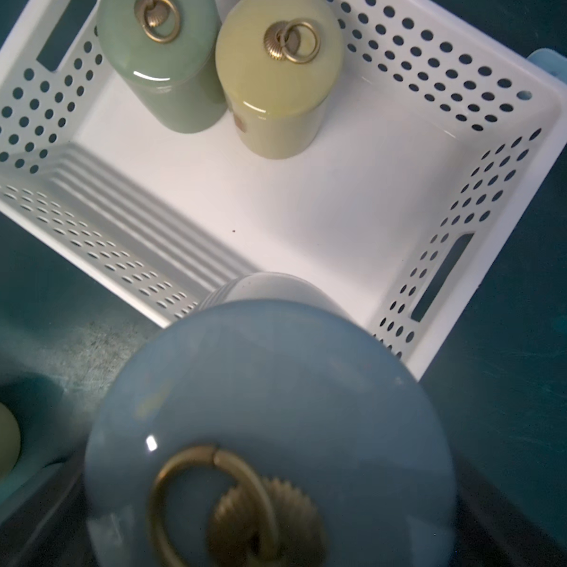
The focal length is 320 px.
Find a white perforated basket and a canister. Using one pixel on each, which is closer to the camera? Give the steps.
White perforated basket: at (167, 211), depth ≈ 28.9 cm
Canister: at (280, 38), depth ≈ 18.7 cm
Comparison: 18.7 < 28.9
Closer: canister
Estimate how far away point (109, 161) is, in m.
0.290
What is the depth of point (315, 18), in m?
0.190
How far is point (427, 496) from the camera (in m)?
0.067
